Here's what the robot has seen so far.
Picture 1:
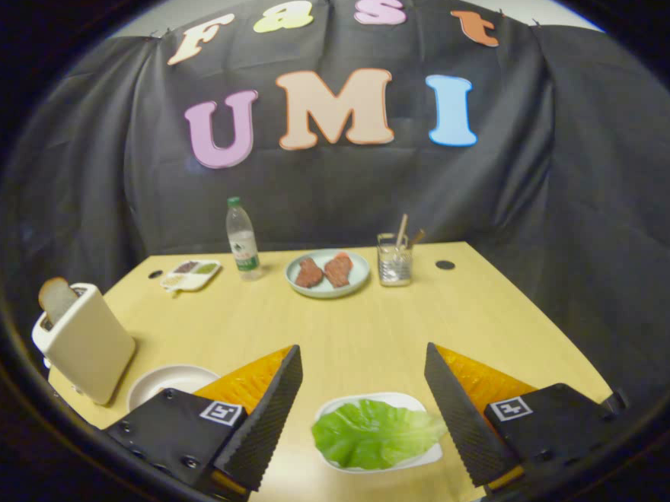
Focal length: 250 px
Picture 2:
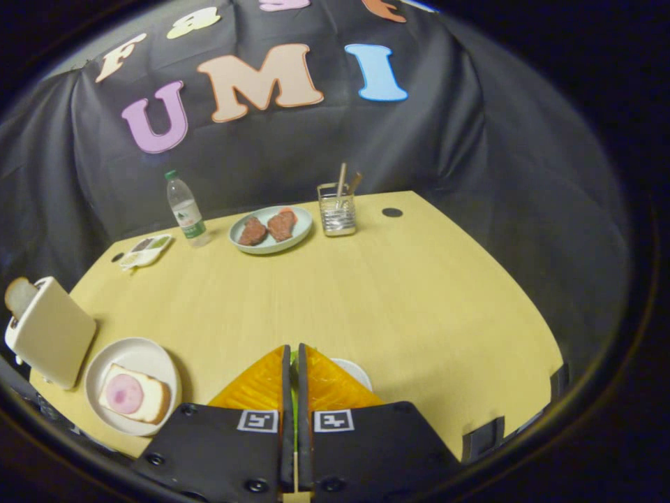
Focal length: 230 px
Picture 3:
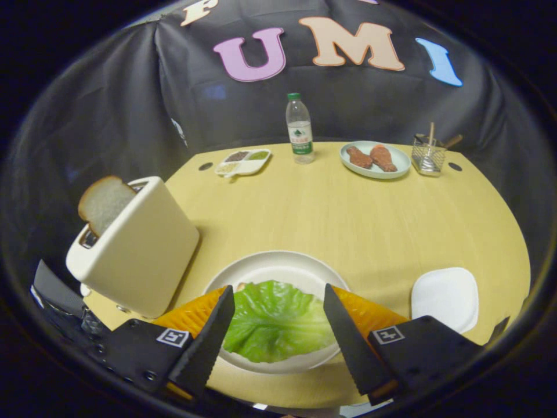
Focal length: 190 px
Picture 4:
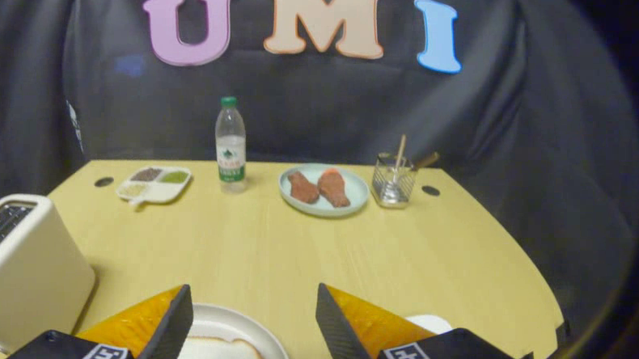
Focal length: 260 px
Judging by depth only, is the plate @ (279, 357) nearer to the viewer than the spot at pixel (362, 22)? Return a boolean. True
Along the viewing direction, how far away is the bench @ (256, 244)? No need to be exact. Approx. 43 centimetres.
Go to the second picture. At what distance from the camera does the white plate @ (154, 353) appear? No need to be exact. Approx. 23 centimetres.
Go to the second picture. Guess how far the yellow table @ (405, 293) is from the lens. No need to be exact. Approx. 36 centimetres.
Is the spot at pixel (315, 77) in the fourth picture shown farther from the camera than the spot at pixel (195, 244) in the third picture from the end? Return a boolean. True
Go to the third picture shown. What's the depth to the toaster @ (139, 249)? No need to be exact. Approx. 21 centimetres.
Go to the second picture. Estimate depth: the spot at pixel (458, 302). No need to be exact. Approx. 33 centimetres.
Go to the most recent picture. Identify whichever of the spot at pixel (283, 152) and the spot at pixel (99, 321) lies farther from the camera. The spot at pixel (283, 152).
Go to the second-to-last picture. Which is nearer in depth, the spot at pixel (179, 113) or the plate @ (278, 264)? The plate @ (278, 264).
